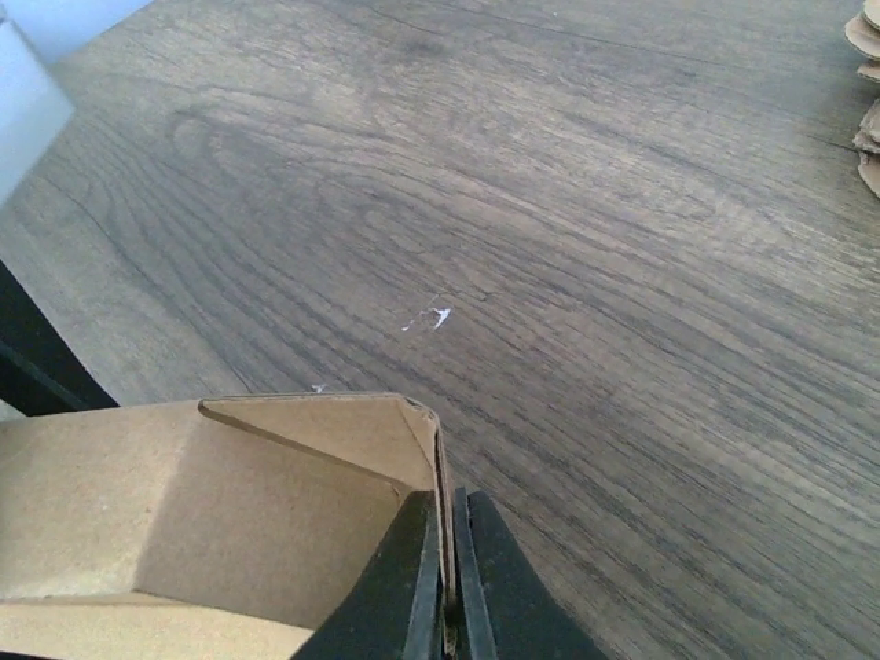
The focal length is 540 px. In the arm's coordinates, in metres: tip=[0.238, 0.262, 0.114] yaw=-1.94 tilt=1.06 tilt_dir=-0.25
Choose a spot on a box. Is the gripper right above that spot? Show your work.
Box: pixel (249, 505)
Spot straight below the gripper: (446, 523)
Gap right in the picture ≈ -0.026 m
Gap up in the picture ≈ -0.002 m
Picture right, in the arm's axes = (cos(yaw), sin(yaw)) = (cos(-1.94), sin(-1.94)) = (-0.361, -0.933)
Picture up, in the arm's axes = (-sin(yaw), cos(yaw)) = (0.933, -0.361)
Move = gap right × picture right + gap up × picture up = -0.026 × (-0.361, -0.933) + (-0.002) × (0.933, -0.361) = (0.008, 0.025) m
Goal = tip + move = (0.238, 0.262) + (0.008, 0.025) = (0.246, 0.287) m
Distance to move = √(0.008² + 0.025²) = 0.026 m
Lined up (within 0.02 m)? 0.026 ≥ 0.02, so no
